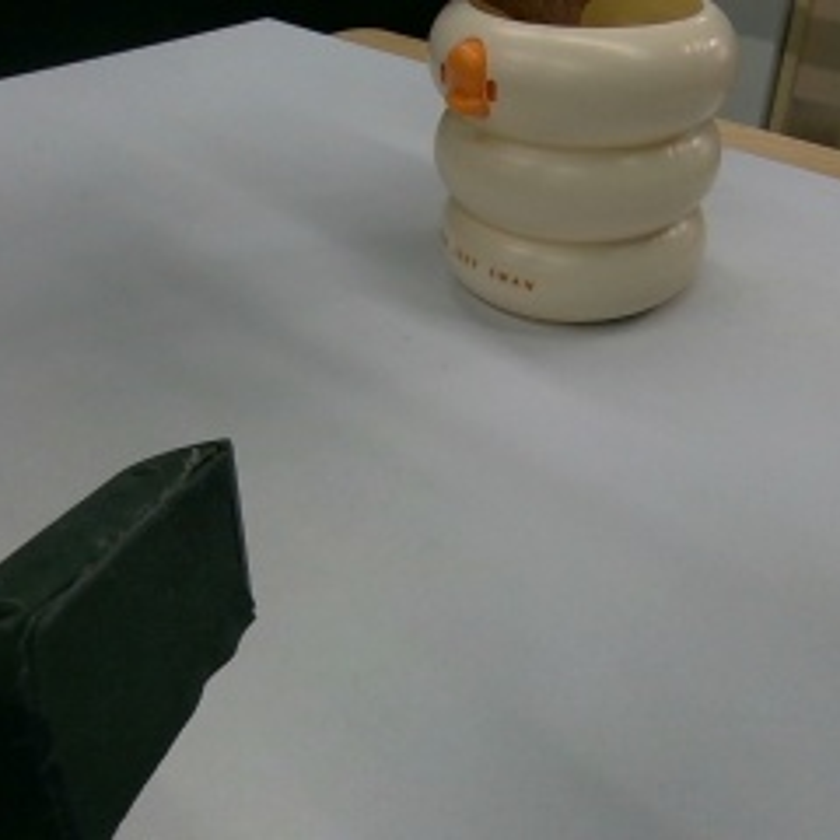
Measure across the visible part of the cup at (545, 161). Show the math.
Physical size ≈ 9.7 cm
Opposite edges: (435, 161), (719, 161)
Size in pixels = 719 - 435 = 284 px
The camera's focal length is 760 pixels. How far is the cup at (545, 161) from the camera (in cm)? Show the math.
Distance from the camera = focal length × physical size / size in pixels = 760 × 9.7 / 284 = 26.0 cm
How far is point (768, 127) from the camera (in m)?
1.416
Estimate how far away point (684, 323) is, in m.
0.285
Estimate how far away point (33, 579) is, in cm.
6.2
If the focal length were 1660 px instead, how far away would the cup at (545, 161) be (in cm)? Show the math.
Distance from the camera = focal length × physical size / size in pixels = 1660 × 9.7 / 284 = 56.7 cm
